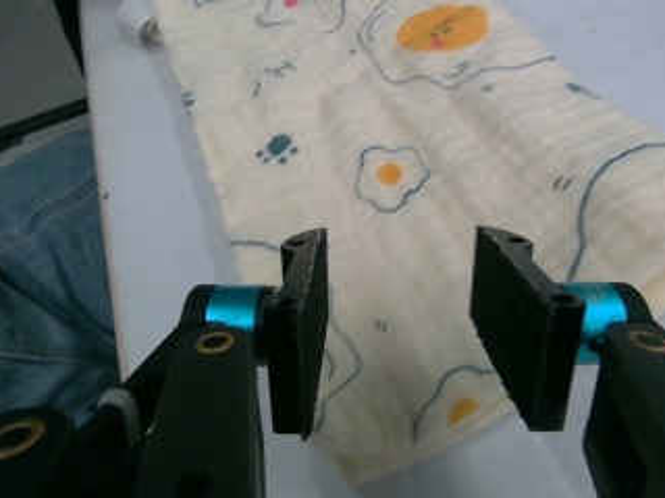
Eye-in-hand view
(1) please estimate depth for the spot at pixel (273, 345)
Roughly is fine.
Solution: About 3 in
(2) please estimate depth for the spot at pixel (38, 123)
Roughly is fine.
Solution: About 50 in
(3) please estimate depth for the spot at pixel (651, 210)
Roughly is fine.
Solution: About 4 in
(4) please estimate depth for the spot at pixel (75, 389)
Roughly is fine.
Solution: About 11 in
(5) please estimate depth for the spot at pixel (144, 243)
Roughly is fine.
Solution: About 7 in
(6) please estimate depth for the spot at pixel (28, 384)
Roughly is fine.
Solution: About 10 in
